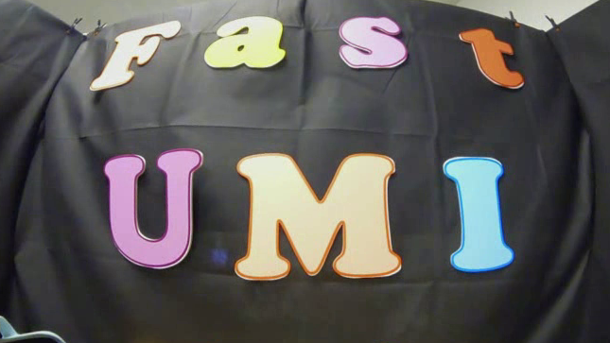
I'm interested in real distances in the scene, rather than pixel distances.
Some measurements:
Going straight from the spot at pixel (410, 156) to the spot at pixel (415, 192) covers 106 millimeters.
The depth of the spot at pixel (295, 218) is 690 millimeters.
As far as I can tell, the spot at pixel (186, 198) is 675 millimeters from the camera.
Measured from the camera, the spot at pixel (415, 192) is 711 millimeters away.
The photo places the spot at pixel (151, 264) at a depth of 650 millimeters.
